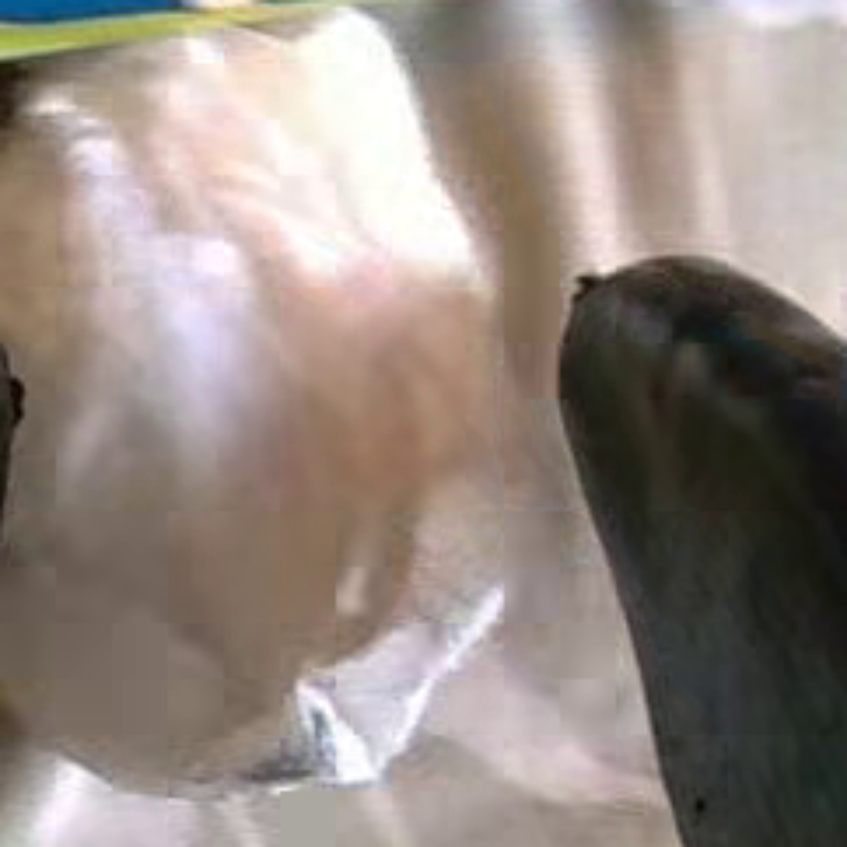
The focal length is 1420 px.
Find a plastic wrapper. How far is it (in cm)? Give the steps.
Position in the image: (222, 264)
Opposite edges: (22, 424), (496, 387)
Size in the image = √((496 - 22)² + (424 - 387)²) = 475 px
Real size ≈ 3.6 cm
Depth = focal length · real size / size in the image = 1420 · 3.6 / 475 = 10.8 cm
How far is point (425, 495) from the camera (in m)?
0.10
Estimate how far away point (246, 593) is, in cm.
10.1
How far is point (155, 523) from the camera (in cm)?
9.9
